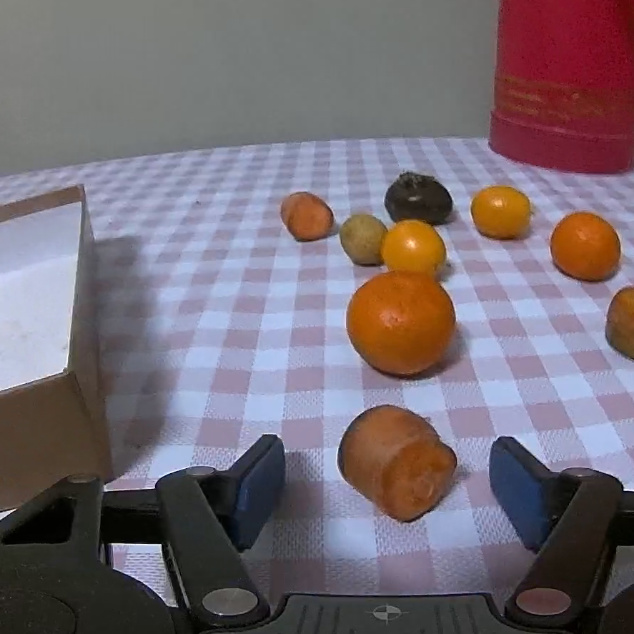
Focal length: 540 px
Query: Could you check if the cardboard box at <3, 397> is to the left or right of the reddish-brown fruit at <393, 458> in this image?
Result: left
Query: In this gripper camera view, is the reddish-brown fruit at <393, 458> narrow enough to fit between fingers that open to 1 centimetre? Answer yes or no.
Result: No
